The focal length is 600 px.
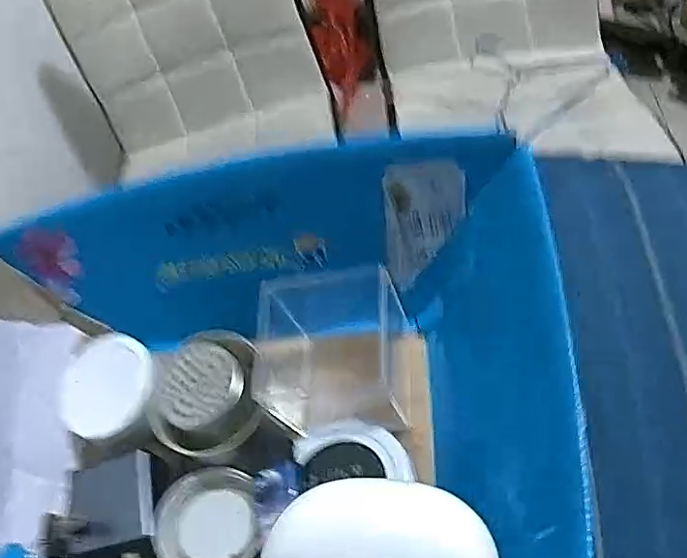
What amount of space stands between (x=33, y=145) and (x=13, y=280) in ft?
2.860

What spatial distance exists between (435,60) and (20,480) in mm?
936

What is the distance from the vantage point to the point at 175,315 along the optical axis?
0.356m

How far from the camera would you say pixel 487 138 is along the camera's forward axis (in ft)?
0.853

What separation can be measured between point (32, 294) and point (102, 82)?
0.803 meters

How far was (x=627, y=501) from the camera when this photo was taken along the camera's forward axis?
0.288m

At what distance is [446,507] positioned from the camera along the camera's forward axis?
103 millimetres

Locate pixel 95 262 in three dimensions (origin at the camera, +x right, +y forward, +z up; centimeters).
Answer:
(-14.3, 32.8, 1.6)

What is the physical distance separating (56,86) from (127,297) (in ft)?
3.301

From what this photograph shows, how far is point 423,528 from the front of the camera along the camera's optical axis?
0.325 feet

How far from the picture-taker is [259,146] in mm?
1024

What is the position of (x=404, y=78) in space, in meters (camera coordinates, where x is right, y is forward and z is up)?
(0.103, 1.031, 0.366)

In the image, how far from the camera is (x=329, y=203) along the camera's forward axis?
11.58 inches

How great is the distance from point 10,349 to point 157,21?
802 mm

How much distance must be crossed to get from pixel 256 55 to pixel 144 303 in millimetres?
772

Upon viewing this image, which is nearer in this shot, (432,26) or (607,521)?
(607,521)

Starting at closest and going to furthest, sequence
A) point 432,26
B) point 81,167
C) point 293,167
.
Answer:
point 293,167 → point 432,26 → point 81,167

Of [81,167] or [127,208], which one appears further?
[81,167]

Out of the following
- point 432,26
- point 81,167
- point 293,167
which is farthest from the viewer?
point 81,167

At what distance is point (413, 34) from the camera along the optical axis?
97.6 centimetres

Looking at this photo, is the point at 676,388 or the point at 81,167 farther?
the point at 81,167

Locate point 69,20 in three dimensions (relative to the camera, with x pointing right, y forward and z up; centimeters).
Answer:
(-47.2, 90.9, 48.7)

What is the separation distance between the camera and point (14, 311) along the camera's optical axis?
1.081 feet
